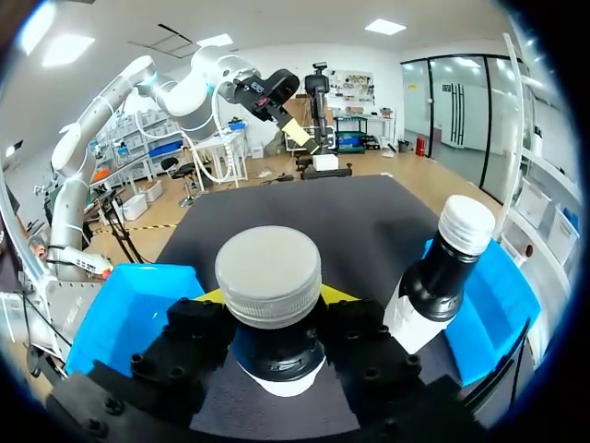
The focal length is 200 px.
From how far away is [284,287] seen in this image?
0.069 metres

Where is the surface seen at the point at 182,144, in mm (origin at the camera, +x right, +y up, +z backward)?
(-2147, 1518, -3537)

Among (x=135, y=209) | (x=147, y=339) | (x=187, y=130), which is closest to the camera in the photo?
(x=147, y=339)

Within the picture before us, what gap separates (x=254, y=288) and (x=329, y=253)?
0.293 m

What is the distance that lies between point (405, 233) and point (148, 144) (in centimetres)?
488.7

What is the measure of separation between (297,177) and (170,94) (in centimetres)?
245.4

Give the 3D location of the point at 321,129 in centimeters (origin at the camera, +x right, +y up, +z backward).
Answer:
(46.3, 108.8, -226.0)

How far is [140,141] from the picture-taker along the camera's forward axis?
336.2 centimetres

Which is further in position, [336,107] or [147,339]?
[336,107]

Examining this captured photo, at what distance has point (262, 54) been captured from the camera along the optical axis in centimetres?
303.8

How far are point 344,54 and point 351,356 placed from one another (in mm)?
4839

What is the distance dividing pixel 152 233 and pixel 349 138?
3742 mm

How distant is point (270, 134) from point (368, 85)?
101.09 inches

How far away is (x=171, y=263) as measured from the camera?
348mm

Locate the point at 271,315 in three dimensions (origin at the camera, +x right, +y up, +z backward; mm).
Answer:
(-5, -39, -69)

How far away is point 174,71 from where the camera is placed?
288.4 cm

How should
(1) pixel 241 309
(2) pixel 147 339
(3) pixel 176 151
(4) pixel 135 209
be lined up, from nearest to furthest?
(1) pixel 241 309 < (2) pixel 147 339 < (4) pixel 135 209 < (3) pixel 176 151

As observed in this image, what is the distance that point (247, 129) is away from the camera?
12.586 feet

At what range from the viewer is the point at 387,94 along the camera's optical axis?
347.3 centimetres

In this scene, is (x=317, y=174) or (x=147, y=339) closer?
(x=147, y=339)

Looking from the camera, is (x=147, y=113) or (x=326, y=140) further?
(x=147, y=113)

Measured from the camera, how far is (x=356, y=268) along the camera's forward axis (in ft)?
1.001

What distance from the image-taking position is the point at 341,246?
354 mm
